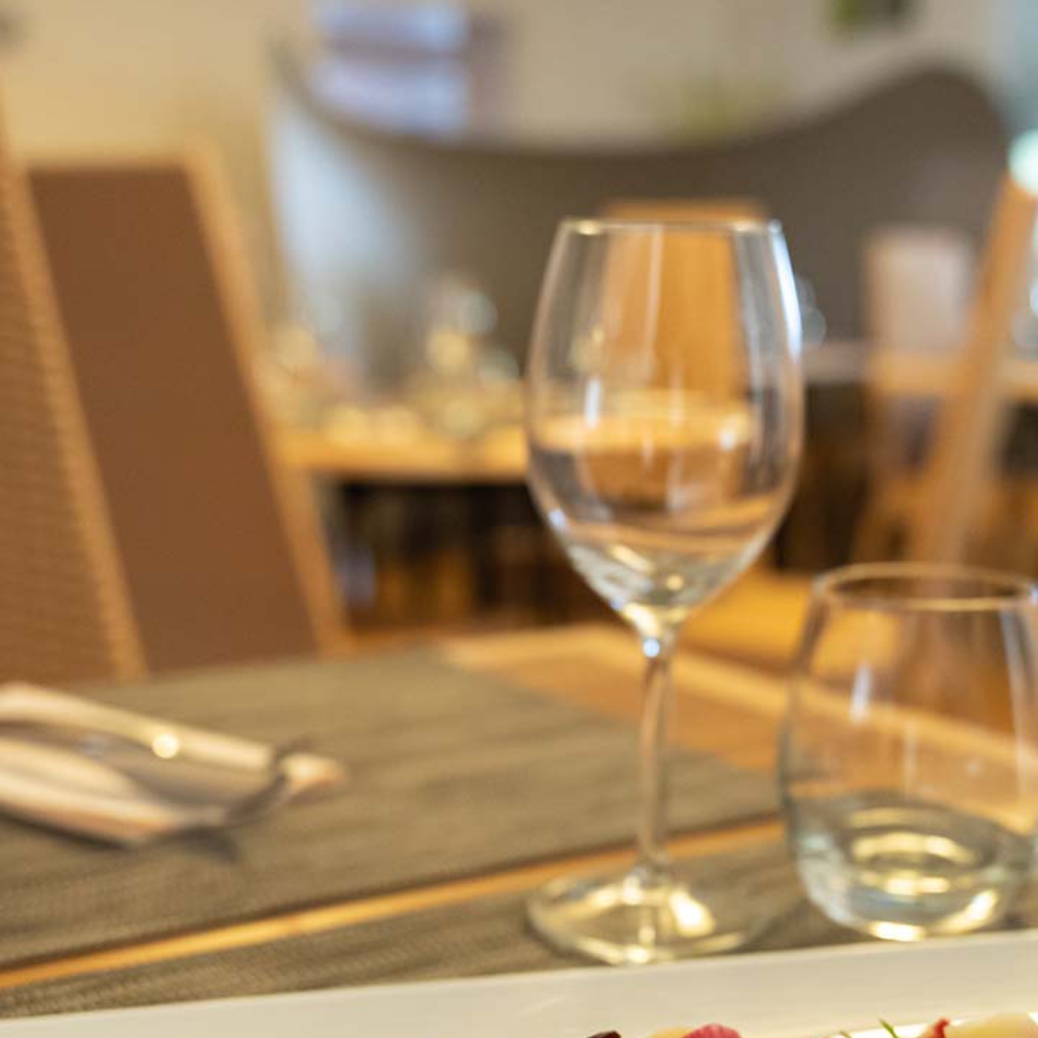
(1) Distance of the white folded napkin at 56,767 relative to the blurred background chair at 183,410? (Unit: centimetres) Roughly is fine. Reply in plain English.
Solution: 69 cm or so.
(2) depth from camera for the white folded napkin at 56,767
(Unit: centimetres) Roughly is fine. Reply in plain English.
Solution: It's about 80 cm away.
